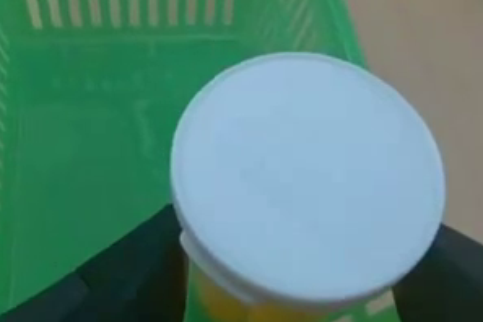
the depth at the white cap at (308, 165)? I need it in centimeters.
The white cap at (308, 165) sits about 8.7 centimeters away.
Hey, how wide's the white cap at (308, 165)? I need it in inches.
Probably around 1.8 inches.
